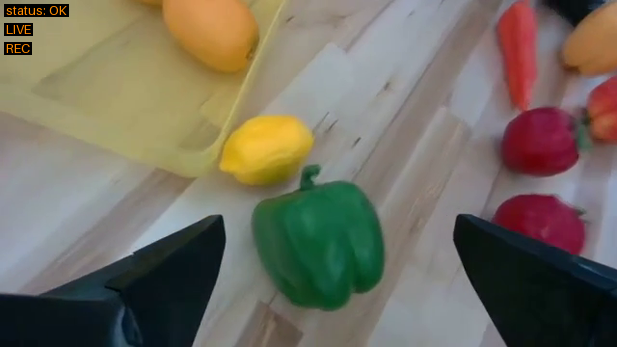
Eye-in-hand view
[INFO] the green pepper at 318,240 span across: 3.1 inches.
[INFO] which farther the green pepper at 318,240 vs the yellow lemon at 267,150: The yellow lemon.
